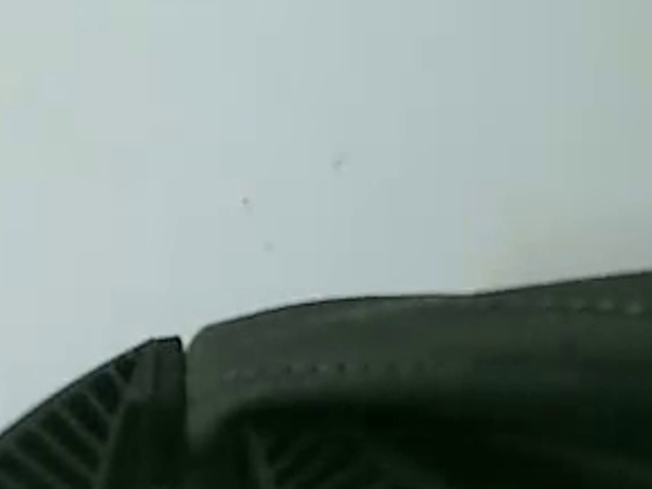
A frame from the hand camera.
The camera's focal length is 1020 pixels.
depth to the spot at 614,30: 10.1 in
the spot at 118,82 camera range: 10.1 in
less depth (the spot at 132,426 vs the spot at 103,250): the spot at 132,426
